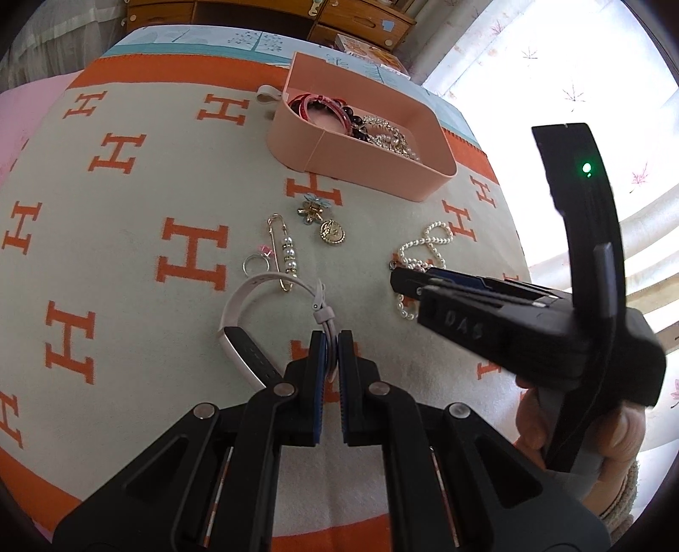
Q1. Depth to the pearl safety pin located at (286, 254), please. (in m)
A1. 0.191

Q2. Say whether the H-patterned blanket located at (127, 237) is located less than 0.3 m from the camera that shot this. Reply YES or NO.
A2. YES

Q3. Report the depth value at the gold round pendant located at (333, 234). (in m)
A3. 0.212

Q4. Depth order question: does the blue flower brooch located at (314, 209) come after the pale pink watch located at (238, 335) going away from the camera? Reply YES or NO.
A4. YES

